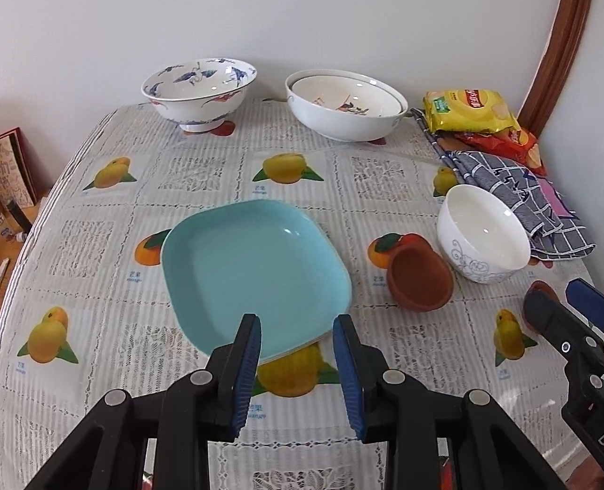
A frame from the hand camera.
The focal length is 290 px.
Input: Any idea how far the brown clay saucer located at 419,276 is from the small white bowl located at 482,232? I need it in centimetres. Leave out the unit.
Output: 12.1
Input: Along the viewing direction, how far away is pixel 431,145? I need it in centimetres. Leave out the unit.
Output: 46.6
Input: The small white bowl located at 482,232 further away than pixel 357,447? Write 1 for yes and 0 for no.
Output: 1
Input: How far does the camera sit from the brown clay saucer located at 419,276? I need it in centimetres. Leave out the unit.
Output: 27.3
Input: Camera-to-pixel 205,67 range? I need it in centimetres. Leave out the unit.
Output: 42.6
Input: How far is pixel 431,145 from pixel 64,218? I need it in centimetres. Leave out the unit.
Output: 59.0
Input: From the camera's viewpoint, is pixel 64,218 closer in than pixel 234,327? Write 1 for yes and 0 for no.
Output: 0
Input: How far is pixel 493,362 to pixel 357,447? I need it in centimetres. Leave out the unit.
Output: 16.8
